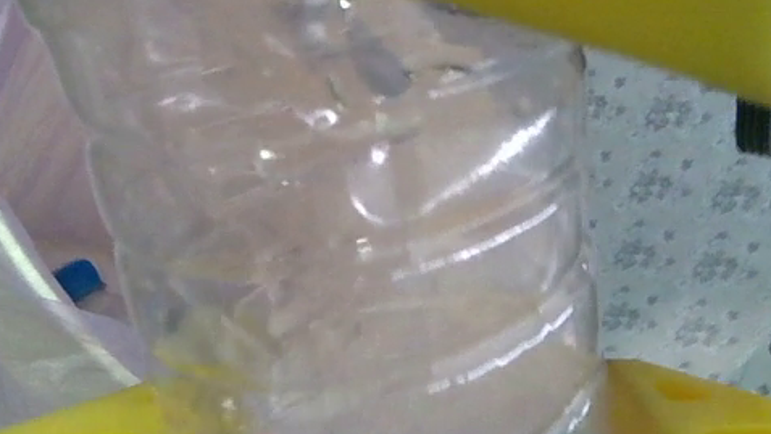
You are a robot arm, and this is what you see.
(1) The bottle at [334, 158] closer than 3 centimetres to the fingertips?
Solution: nope
